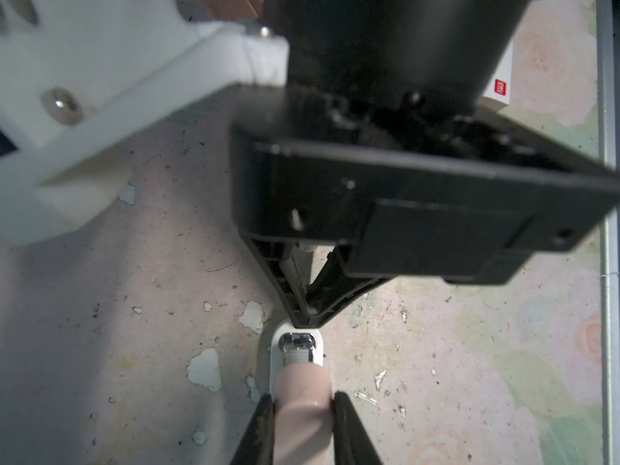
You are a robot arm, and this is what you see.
[request] What's the depth to the spot at (x=338, y=383)? (in mm)
[reply] 142 mm.
[request] Tell me the distance from the camera to the spot at (x=428, y=332). (in mm)
[reply] 155 mm.
[request] Answer this for the image: the spot at (x=291, y=444) closer to the camera than the spot at (x=490, y=345)?
[reply] Yep.
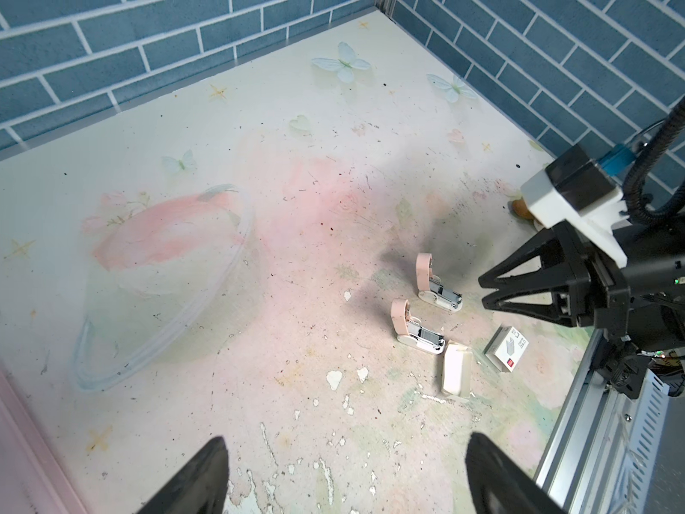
[request] What's the depth to the spot at (x=557, y=179)? (in mm)
[reply] 202 mm.
[request] Tell me the distance from the camera to the spot at (x=301, y=379). (in mm)
[reply] 321 mm.
[request] Answer this for the image: the spot at (x=593, y=322) closer to the camera than the spot at (x=144, y=130)?
[reply] Yep.
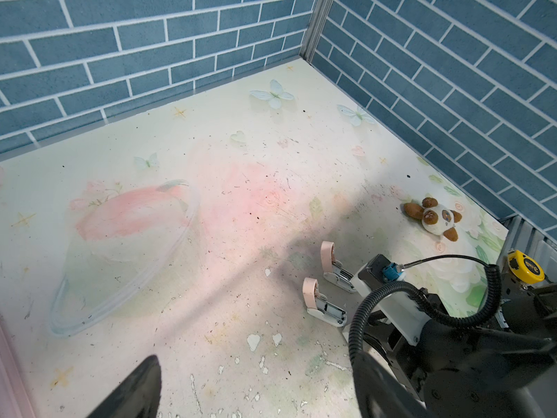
[request] What's the depth to the spot at (x=458, y=116)? (in mm)
[reply] 642 mm.
[request] Tell me the distance from the camera to the spot at (x=70, y=226). (in mm)
[reply] 324 mm.
[request] Answer this for the image: the spot at (x=118, y=183) closer to the camera than the spot at (x=415, y=69)?
[reply] Yep.
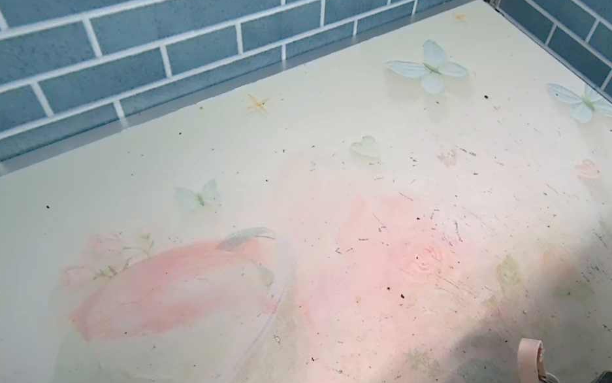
[request] What's the depth to the spot at (x=240, y=366)? (in mm)
[reply] 371 mm.
[request] Tell me the distance from the camera to the spot at (x=121, y=98). (in mm)
[reply] 568 mm.
[request] Answer this for the image: the spot at (x=39, y=142) closer to the camera than the spot at (x=42, y=210)?
[reply] Nope.
